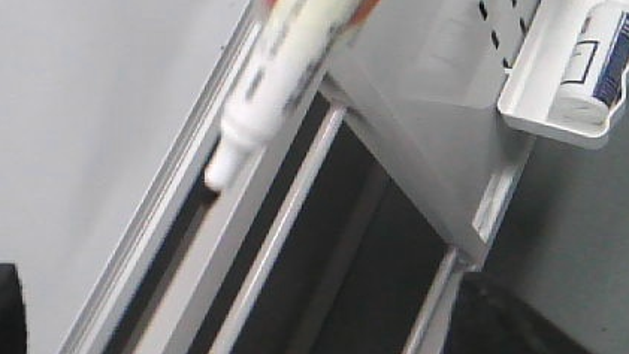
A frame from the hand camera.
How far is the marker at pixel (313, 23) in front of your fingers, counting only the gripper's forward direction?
4.6 centimetres.
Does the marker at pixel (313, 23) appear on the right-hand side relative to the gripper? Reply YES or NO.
YES.
